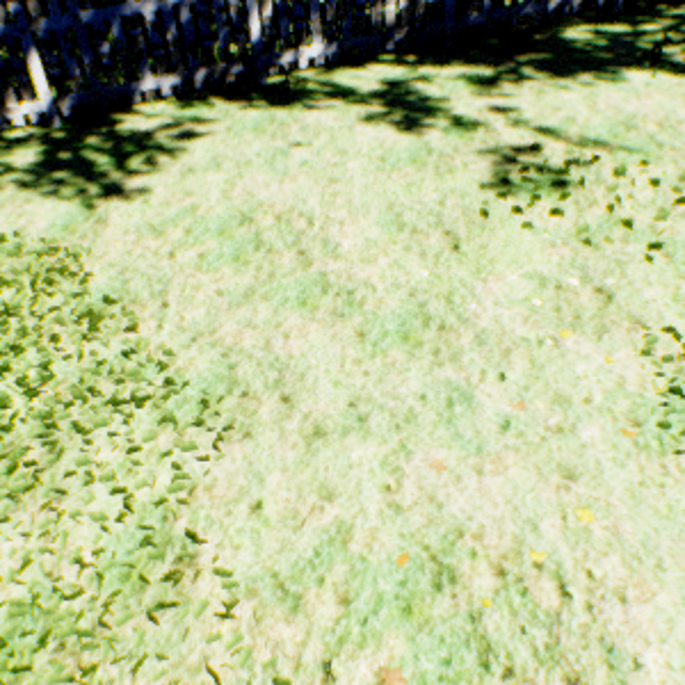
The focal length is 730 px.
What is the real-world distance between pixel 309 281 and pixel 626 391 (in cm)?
251

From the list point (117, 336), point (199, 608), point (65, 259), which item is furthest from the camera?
point (65, 259)

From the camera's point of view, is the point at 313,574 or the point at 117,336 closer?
the point at 313,574

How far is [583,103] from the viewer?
814 centimetres

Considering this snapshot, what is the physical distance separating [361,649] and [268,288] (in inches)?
124

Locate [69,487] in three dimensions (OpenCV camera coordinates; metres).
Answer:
(-1.65, 0.88, 4.31)

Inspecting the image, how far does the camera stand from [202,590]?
3.70 metres

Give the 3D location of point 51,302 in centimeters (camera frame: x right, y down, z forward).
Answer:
(-234, -30, 586)

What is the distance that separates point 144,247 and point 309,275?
1564 millimetres

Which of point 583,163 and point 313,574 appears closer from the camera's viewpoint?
point 313,574

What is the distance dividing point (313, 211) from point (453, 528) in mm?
3666

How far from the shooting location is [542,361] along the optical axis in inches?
194

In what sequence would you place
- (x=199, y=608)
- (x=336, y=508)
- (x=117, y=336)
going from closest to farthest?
(x=199, y=608) < (x=336, y=508) < (x=117, y=336)

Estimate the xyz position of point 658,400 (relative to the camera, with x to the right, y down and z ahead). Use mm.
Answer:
(1968, 378, 4572)

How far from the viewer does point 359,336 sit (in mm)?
5263

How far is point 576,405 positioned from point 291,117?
521 cm

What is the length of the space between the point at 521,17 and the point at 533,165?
3.95 metres

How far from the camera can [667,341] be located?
5.01m

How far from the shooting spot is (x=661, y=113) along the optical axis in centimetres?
783

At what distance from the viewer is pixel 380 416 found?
4617mm

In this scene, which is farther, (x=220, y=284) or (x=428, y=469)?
(x=220, y=284)

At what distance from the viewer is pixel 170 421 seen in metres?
4.69

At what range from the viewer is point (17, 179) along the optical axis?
766 cm
